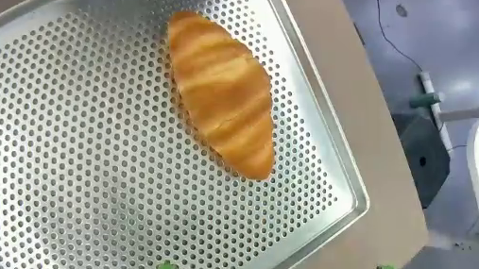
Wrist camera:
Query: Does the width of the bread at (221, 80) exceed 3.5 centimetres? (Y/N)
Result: Y
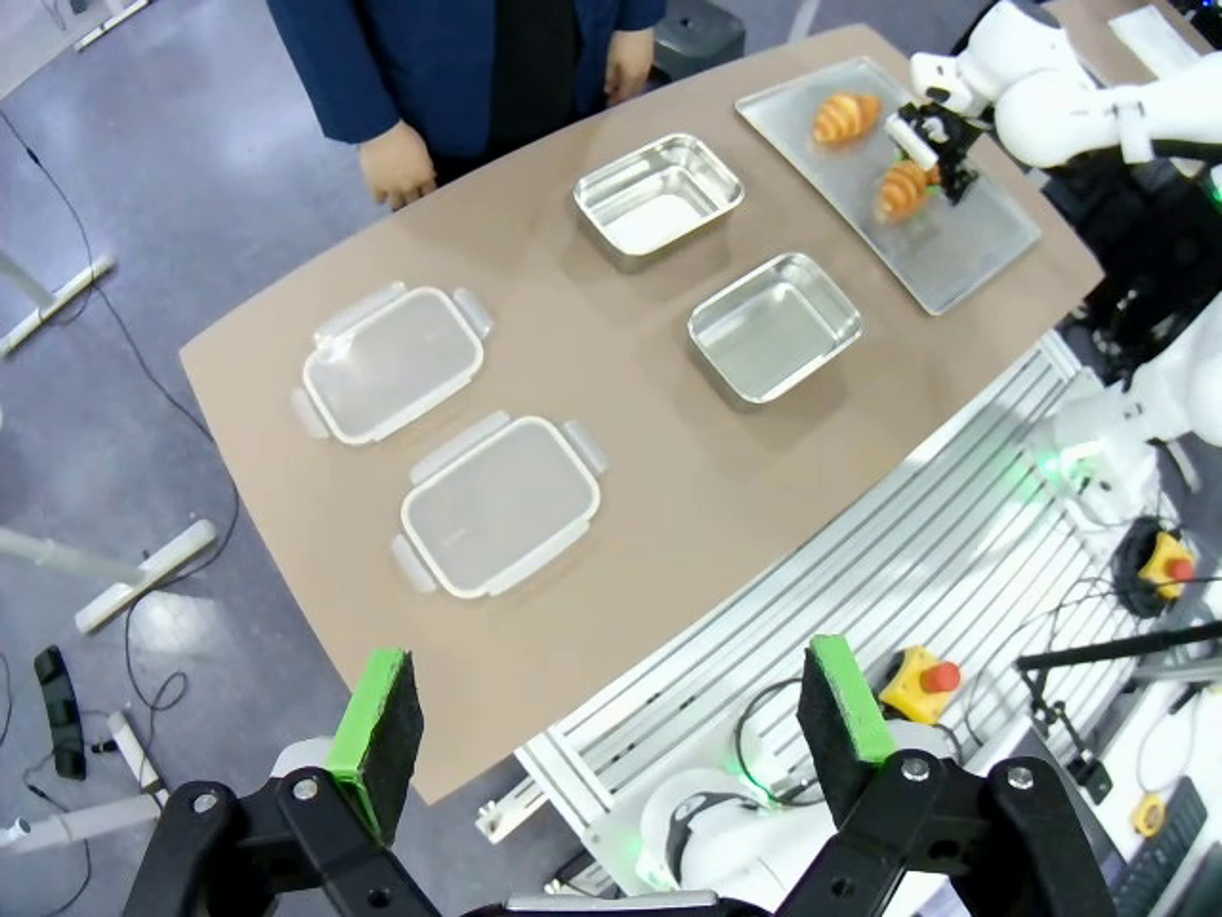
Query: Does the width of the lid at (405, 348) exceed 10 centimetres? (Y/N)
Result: Y
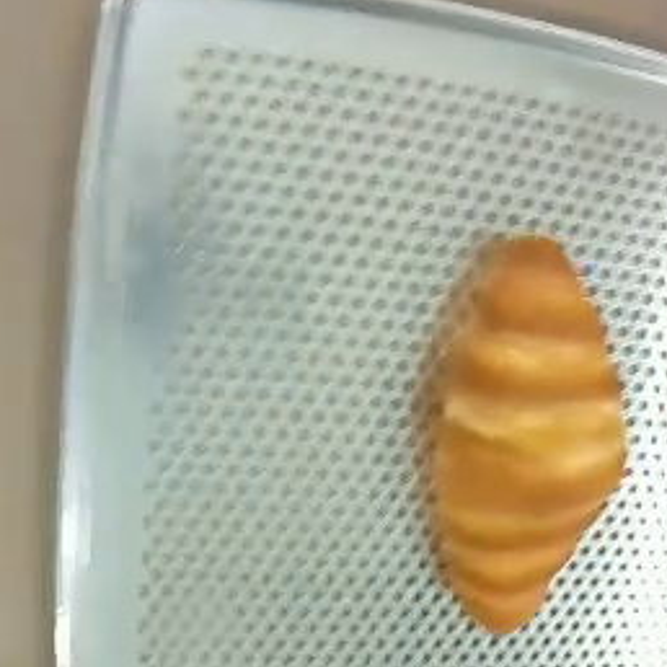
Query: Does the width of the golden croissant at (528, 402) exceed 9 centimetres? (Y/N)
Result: N
